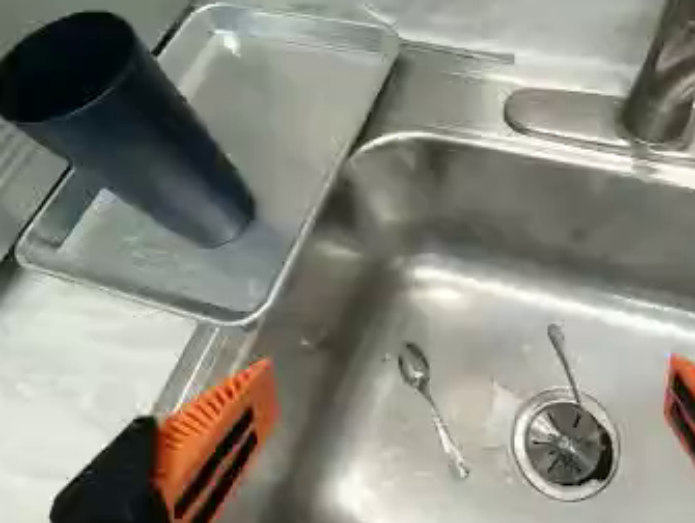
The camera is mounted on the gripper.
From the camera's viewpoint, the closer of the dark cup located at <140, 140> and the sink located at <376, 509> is the dark cup.
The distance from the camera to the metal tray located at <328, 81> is 51 centimeters.
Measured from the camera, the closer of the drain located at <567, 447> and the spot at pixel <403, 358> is the drain located at <567, 447>.
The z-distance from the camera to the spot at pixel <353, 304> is 56 centimeters.
